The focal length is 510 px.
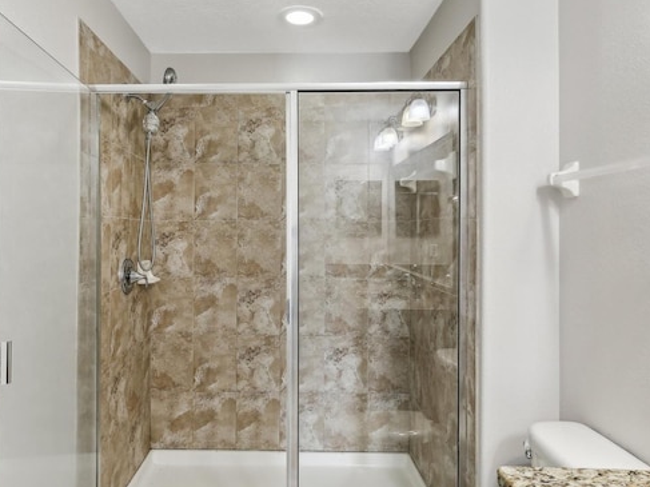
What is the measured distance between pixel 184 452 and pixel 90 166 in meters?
1.90

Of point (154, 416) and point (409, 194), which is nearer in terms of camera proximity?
point (409, 194)

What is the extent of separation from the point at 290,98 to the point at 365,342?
1052mm

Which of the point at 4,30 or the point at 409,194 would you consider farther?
the point at 409,194

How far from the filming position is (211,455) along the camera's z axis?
3.13 metres

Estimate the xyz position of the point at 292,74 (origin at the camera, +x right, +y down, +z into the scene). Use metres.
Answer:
(-0.19, -1.02, 3.10)

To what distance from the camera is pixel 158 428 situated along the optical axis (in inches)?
124

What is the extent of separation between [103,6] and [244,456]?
8.36 feet

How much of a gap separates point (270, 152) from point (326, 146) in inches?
41.9

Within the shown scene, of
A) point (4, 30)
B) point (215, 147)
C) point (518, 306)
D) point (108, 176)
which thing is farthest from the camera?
point (215, 147)

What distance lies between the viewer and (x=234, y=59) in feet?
10.2

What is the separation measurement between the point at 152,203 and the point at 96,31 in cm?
110

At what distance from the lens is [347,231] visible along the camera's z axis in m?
2.09

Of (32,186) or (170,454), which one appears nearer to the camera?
(32,186)

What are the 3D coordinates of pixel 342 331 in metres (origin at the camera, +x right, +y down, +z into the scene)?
(0.07, 0.37, 2.12)

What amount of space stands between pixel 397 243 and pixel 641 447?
1053 mm

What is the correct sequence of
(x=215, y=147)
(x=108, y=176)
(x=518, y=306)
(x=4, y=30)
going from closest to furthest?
(x=4, y=30)
(x=518, y=306)
(x=108, y=176)
(x=215, y=147)

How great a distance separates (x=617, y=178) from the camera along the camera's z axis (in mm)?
1581

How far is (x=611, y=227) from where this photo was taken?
5.27 ft

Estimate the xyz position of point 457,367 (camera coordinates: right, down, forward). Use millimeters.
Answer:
(542, 510, 2104)

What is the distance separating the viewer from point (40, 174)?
1659mm

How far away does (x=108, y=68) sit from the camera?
7.61ft

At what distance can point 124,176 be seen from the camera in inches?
102
